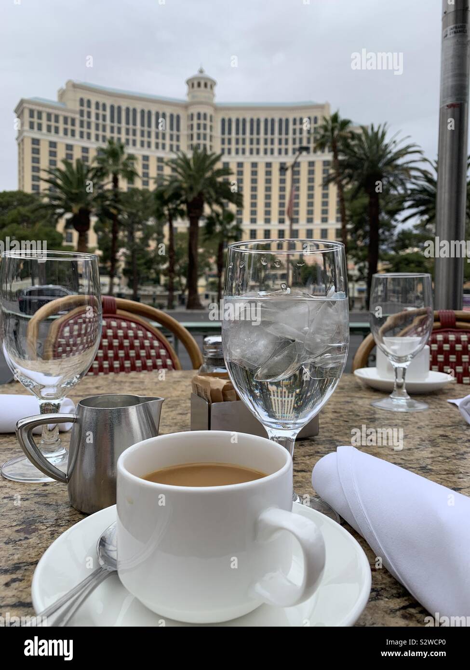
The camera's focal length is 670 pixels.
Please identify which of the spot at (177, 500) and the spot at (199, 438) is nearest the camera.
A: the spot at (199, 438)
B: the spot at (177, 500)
B
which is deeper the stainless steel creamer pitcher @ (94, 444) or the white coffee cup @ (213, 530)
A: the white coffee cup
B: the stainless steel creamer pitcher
B
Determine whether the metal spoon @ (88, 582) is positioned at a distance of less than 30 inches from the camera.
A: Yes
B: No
A
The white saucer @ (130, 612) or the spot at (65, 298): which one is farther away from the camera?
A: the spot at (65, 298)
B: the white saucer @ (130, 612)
A
